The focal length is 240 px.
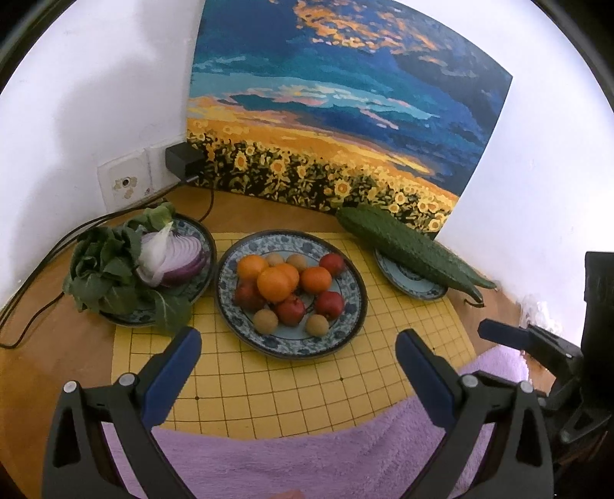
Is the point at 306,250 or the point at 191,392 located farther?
the point at 306,250

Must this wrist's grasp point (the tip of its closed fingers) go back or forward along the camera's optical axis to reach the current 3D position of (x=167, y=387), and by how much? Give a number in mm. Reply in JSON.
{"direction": "back", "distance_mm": 61}

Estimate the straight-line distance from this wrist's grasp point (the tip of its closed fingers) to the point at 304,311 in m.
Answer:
0.103

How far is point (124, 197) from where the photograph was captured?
29.0 cm

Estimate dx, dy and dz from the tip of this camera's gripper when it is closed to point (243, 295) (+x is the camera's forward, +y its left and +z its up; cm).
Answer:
(9.2, 5.2, 0.2)

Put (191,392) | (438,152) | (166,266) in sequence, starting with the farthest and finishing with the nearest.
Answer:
(438,152) > (166,266) > (191,392)

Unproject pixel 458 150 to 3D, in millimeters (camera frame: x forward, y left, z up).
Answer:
(284, -264, 183)

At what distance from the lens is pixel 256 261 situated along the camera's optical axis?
25.0 centimetres

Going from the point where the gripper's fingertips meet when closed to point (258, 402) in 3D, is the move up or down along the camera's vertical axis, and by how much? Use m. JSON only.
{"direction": "down", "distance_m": 0.092}

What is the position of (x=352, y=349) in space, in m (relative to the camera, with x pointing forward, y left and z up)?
(0.241, -0.060, -0.095)

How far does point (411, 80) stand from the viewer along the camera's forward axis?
22.7 centimetres

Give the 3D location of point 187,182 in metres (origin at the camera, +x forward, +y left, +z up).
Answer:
(0.305, 0.161, 0.117)

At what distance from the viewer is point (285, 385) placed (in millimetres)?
201

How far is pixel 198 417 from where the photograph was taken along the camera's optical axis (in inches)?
6.34

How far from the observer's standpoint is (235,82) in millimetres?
258

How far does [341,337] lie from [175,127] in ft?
1.285

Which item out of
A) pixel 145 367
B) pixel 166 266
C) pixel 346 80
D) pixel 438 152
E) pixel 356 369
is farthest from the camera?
pixel 438 152

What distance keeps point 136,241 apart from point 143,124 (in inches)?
8.60

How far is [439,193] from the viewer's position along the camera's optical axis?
0.347 m

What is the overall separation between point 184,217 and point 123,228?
0.120 meters

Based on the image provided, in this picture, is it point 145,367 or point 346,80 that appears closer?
point 145,367

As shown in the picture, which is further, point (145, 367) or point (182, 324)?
point (182, 324)

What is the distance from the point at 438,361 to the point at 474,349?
0.306 m

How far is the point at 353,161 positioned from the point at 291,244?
0.538 ft

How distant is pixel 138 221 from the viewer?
0.223 metres

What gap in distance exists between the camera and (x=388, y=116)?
274 mm

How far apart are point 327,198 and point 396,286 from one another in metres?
0.186
